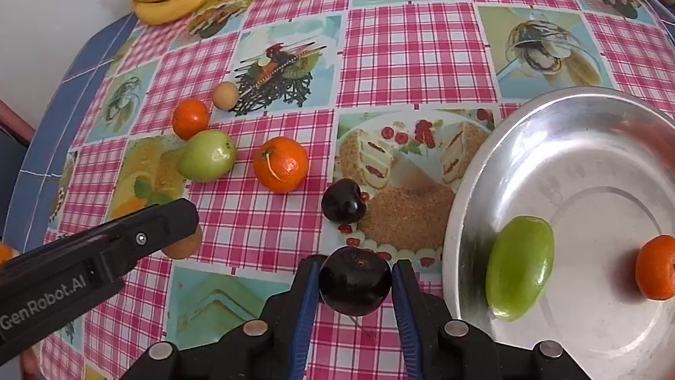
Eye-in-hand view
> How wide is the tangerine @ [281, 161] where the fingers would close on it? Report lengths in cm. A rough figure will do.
My estimate is 4 cm.
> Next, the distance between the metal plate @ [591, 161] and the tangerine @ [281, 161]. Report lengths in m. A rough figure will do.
roughly 0.21 m
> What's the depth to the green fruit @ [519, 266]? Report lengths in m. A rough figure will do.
It's 0.14 m away.
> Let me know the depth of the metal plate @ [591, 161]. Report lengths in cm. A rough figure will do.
Looks like 18 cm.
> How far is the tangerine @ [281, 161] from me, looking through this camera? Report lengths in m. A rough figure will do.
The camera is 0.20 m from the tangerine @ [281, 161].
